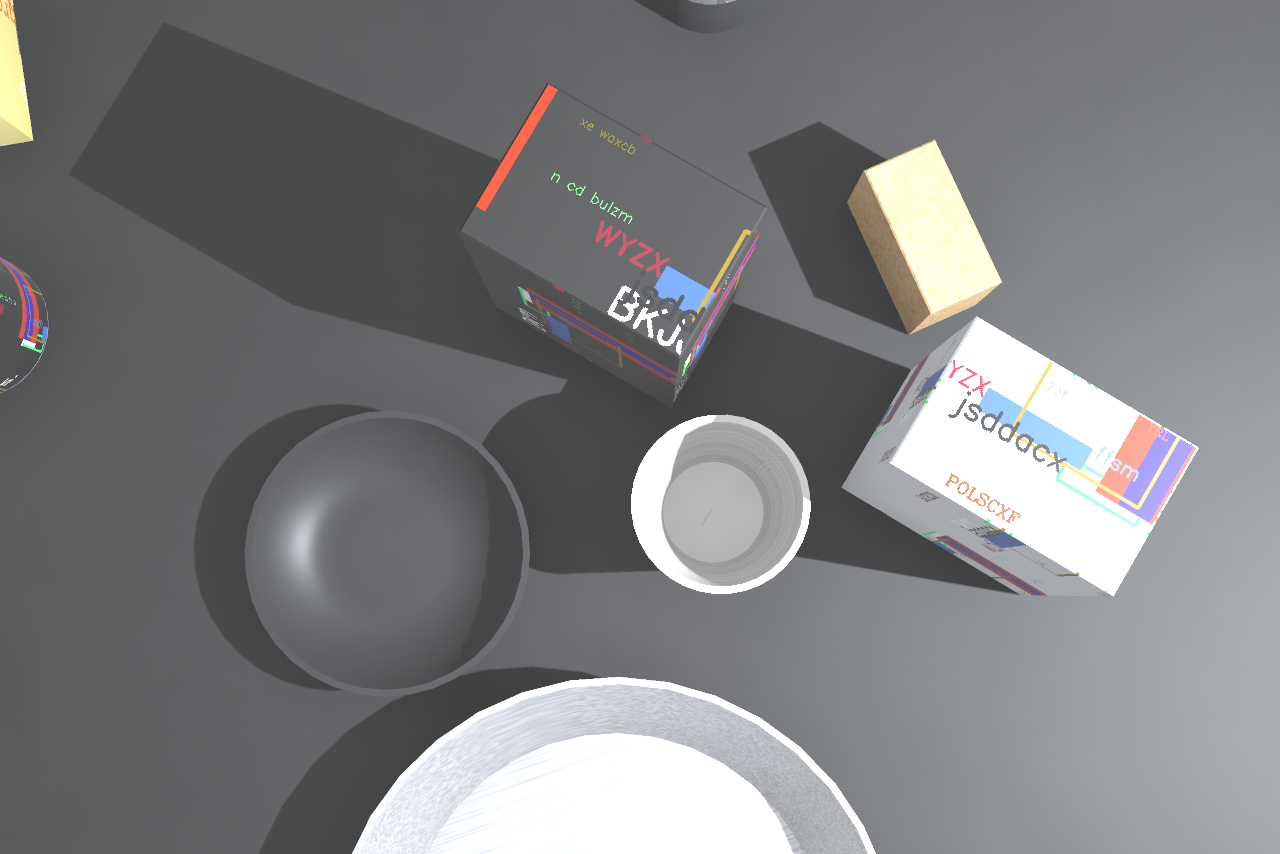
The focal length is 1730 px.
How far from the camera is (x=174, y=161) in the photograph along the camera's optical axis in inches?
31.65

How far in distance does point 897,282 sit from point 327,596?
29.2 cm

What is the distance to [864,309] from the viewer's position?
0.80 m

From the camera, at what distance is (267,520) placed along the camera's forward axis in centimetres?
76.7

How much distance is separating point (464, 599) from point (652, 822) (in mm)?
130

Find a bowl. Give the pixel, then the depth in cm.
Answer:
[387,553], 78.3 cm

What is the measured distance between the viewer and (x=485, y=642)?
759 millimetres

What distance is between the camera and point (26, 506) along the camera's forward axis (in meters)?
0.79

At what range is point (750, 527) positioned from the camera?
2.572 feet

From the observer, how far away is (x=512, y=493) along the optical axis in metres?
0.76

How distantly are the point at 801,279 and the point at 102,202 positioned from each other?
325mm

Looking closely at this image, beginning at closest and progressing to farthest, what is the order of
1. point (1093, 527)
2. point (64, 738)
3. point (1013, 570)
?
point (1093, 527) < point (1013, 570) < point (64, 738)

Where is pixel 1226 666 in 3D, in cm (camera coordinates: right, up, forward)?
(26.5, -10.8, 78.2)

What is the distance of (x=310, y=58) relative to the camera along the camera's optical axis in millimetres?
809

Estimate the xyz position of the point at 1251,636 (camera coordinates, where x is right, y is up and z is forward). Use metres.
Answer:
(0.276, -0.095, 0.783)

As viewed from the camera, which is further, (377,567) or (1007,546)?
(377,567)

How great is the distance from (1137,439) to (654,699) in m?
0.24

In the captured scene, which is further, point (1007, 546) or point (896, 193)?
point (896, 193)
